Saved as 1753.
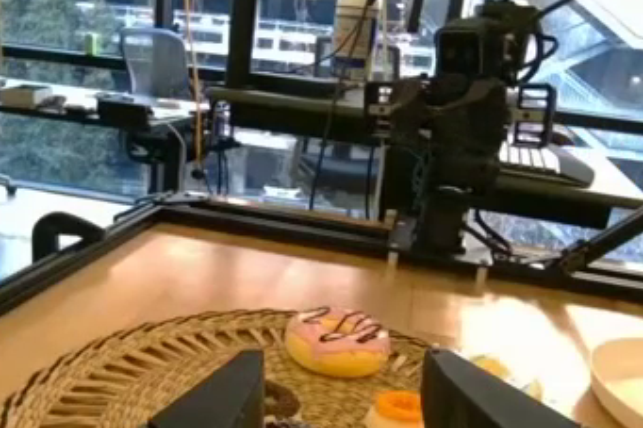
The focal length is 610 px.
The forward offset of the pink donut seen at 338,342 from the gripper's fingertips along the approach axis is 34.6 centimeters.
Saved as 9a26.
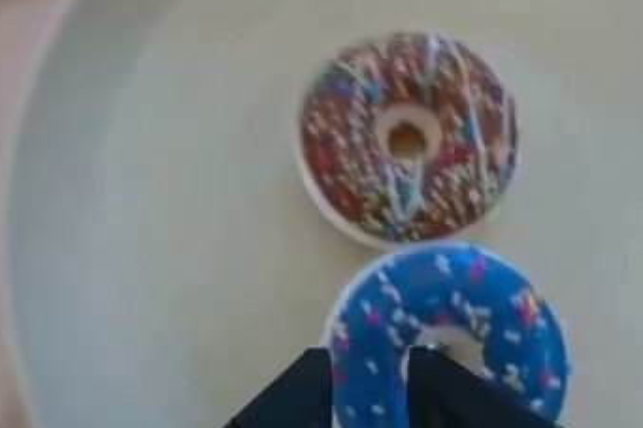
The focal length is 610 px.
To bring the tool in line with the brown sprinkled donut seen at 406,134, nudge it right.
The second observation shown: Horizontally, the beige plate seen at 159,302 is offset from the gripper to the left.
